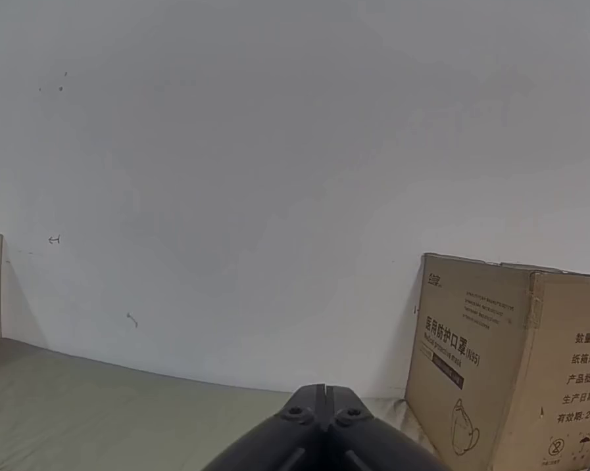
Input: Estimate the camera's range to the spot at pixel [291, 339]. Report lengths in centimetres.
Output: That's 116.4 centimetres.
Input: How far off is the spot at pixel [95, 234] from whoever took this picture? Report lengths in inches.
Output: About 45.6 inches from the camera.
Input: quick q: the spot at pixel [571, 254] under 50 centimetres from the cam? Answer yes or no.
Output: No
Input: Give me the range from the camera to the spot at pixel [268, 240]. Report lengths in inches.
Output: About 45.8 inches from the camera.
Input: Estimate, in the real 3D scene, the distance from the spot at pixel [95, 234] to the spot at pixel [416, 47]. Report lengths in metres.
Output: I'd say 1.276 metres.
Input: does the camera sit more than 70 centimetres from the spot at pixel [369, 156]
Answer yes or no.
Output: Yes
